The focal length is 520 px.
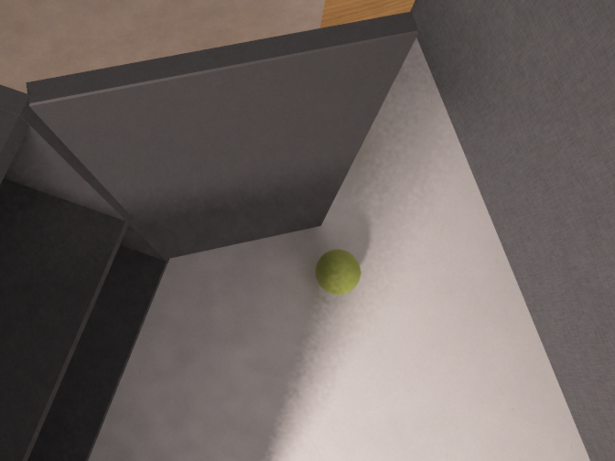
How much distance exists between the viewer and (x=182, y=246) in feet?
2.132

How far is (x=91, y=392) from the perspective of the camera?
25.29 inches

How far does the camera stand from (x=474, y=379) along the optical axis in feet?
2.318

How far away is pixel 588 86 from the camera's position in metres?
0.514

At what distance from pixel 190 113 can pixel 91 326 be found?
0.451 meters

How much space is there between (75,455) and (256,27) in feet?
3.362

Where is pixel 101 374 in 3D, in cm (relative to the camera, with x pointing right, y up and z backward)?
(-26.6, -18.6, -64.9)

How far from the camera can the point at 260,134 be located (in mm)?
372

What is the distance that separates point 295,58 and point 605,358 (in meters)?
0.527

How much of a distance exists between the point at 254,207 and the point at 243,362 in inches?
9.43

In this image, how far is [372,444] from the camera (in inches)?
26.54

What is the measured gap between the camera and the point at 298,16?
4.199 ft

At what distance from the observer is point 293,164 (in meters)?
0.451

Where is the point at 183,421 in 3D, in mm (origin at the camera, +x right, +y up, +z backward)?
(-160, -246, -657)

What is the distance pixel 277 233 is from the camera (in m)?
0.712

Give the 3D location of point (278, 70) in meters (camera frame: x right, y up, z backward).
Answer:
(-0.017, 0.091, -0.292)

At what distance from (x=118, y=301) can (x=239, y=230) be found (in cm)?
19.5
